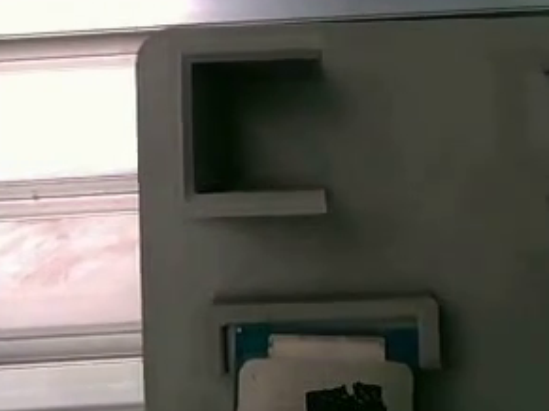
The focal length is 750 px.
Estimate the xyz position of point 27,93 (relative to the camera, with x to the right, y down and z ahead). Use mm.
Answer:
(-67, -31, 204)

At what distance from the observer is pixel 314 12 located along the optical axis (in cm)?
20.1

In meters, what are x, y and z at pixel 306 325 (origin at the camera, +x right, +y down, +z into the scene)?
(0.008, 0.029, 0.189)

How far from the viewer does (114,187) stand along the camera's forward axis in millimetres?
206

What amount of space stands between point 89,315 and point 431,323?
91mm

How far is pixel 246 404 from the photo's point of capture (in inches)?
7.31

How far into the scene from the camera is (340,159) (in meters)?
0.198

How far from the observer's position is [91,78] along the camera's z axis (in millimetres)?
203

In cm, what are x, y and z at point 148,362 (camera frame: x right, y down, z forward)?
(-3.3, 4.1, 20.1)

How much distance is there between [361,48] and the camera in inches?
7.72

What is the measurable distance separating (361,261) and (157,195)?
5.6cm

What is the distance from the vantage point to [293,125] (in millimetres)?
198

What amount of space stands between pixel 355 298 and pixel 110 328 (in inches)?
2.63

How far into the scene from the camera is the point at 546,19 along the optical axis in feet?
0.637

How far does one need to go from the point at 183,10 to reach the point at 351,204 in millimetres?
70

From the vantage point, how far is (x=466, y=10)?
0.200 metres

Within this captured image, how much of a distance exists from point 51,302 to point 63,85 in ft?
0.193

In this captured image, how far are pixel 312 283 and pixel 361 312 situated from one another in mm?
17
